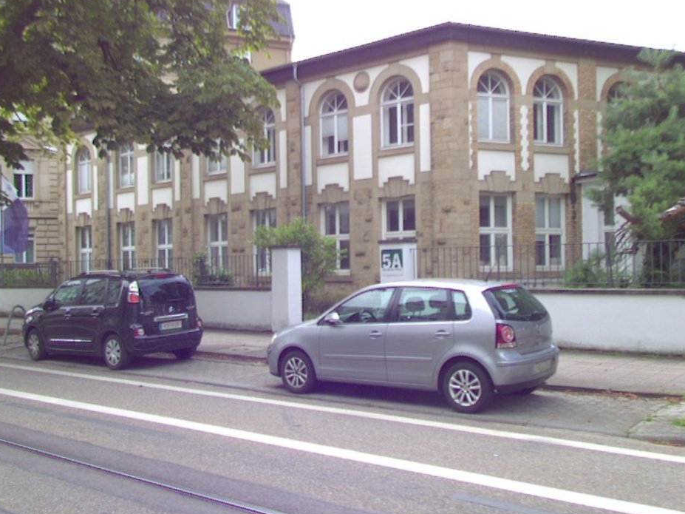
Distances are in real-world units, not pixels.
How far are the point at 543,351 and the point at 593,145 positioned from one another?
15852 mm

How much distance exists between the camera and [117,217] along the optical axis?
3031 centimetres

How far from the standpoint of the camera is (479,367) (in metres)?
8.13

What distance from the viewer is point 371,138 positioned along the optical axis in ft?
73.7

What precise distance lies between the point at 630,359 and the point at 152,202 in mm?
21594

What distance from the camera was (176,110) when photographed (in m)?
14.8

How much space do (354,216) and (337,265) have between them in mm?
5730

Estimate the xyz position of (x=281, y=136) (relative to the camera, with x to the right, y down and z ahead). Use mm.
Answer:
(-2052, -3935, 24698)

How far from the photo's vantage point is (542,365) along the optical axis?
830cm

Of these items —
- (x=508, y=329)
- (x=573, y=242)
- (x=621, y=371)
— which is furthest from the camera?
(x=573, y=242)

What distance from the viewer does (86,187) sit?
32169 mm

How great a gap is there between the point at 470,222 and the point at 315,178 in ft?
18.1

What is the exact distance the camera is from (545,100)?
22.5 meters

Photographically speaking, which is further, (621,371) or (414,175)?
(414,175)

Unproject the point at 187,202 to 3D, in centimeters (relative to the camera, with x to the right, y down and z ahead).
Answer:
(-587, -202, 2748)

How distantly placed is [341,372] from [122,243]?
23584 mm

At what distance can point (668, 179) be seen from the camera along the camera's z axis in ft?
48.2

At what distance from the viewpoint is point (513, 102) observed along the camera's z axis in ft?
71.4

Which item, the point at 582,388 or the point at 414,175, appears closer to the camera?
the point at 582,388

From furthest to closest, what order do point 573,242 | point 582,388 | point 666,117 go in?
point 573,242
point 666,117
point 582,388

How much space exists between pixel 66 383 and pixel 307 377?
3.72 m

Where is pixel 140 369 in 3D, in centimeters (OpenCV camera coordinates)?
(-340, 183, 1218)

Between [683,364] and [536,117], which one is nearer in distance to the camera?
[683,364]
